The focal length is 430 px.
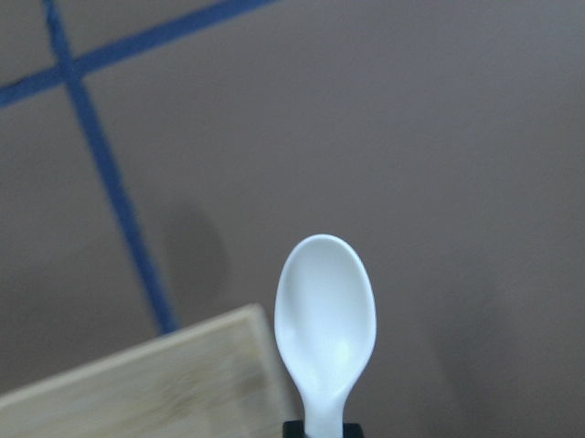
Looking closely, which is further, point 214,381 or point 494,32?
point 494,32

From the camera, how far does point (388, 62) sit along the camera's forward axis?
0.219 metres

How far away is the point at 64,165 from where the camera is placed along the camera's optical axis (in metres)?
0.208

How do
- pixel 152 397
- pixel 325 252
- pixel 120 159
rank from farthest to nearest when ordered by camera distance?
pixel 120 159 → pixel 152 397 → pixel 325 252

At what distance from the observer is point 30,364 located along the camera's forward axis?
20.4cm

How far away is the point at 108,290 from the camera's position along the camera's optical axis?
207 mm

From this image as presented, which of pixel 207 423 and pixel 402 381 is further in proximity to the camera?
pixel 402 381

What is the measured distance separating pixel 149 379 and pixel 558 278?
0.209 metres

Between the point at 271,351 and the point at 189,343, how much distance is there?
0.122ft

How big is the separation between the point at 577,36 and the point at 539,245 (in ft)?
0.374

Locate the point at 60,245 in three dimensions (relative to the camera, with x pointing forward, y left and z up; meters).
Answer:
(0.207, 0.113, -0.011)

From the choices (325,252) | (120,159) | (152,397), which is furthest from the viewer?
(120,159)

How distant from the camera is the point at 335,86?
0.217m

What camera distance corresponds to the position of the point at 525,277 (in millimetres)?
221

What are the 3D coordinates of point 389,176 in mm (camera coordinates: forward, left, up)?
(218, -50, 23)

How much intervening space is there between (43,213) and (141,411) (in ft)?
0.346

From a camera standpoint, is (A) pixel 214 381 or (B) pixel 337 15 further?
(B) pixel 337 15

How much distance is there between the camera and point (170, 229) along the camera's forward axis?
21.0 centimetres

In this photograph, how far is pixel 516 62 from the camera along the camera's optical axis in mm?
224

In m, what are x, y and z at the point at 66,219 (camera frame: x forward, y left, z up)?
(0.207, 0.111, 0.001)

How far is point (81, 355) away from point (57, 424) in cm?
3.1

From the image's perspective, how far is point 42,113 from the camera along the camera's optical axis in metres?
0.208

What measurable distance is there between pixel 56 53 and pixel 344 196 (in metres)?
0.159
